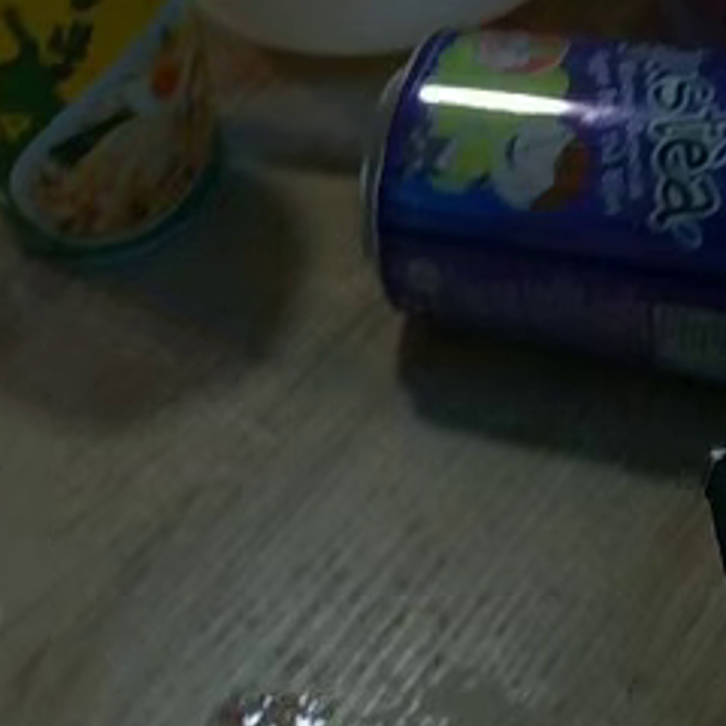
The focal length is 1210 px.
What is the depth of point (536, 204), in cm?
24.1
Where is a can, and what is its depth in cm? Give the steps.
Location: (679, 207)
Endpoints: (658, 368), (697, 53)
Size in the image = √((697 - 658)² + (368 - 53)²) = 317 px
Real size ≈ 6.3 cm
Depth = focal length · real size / size in the image = 1210 · 6.3 / 317 = 24.0 cm
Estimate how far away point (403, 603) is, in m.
0.239
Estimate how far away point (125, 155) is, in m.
0.306
